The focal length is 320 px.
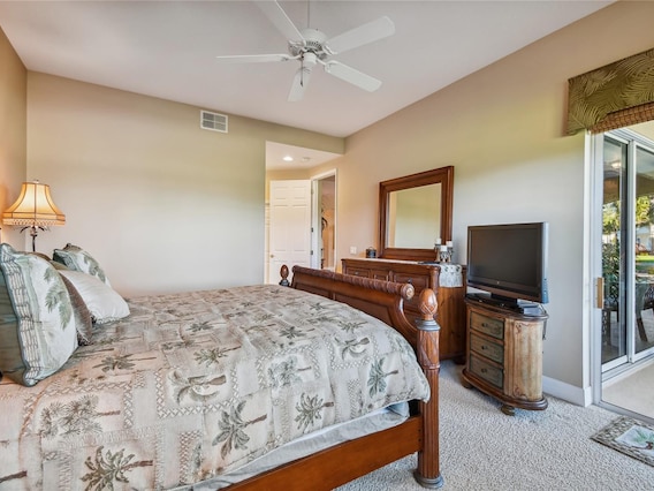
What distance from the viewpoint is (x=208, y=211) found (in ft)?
13.6

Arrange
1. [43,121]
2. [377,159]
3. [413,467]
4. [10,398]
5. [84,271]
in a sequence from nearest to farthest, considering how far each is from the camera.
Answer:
[10,398] → [413,467] → [84,271] → [43,121] → [377,159]

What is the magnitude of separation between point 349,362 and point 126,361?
0.86 metres

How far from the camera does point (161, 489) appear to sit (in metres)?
1.03

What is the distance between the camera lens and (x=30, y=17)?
2488 millimetres

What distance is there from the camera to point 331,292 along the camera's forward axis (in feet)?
7.92

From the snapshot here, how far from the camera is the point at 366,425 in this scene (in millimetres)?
1446

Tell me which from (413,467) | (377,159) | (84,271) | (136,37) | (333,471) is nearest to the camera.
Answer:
(333,471)

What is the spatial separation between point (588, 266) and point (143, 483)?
2932mm

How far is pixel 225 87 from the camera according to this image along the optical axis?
3507 mm

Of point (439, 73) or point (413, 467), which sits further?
point (439, 73)

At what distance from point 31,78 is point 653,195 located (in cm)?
630

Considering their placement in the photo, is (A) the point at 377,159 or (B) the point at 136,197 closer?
(B) the point at 136,197

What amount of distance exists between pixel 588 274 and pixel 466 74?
2162 millimetres

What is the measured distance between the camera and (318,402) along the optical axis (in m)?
1.28

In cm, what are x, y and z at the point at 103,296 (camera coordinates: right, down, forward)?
(-120, 28, 176)

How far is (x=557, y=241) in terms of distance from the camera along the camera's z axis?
7.98 ft

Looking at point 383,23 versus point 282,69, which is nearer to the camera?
point 383,23

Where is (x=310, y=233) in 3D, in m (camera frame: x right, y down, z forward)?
(-0.27, -0.21, 5.48)

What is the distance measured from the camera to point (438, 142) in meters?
3.49

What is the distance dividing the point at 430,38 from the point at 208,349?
275 centimetres

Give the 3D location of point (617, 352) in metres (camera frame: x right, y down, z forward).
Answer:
(2.71, 0.99, 2.83)

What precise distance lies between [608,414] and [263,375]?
8.33 ft
